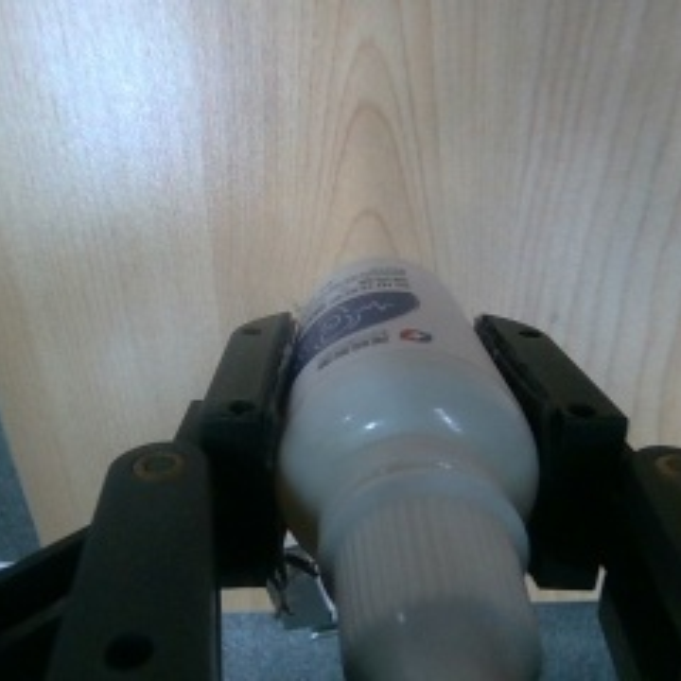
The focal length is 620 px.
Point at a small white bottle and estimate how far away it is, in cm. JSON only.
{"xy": [410, 446], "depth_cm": 6.9}
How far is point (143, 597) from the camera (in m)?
0.053
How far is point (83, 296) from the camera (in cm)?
19.0
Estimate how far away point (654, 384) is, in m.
0.211
